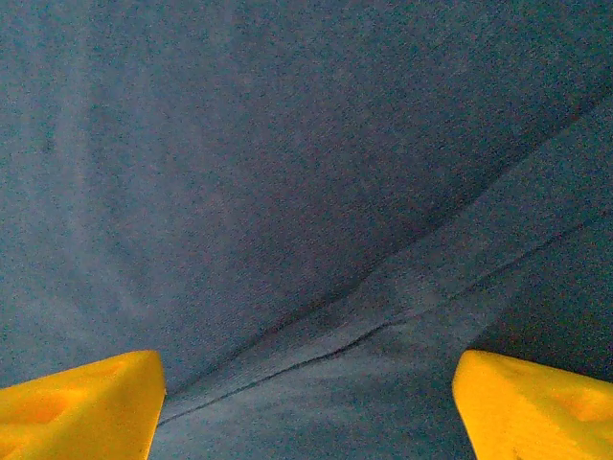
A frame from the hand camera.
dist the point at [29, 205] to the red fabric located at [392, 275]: No red fabric visible.
the point at [583, 337] camera depth: 3.1 inches.
pixel of the fabric: [286, 145]
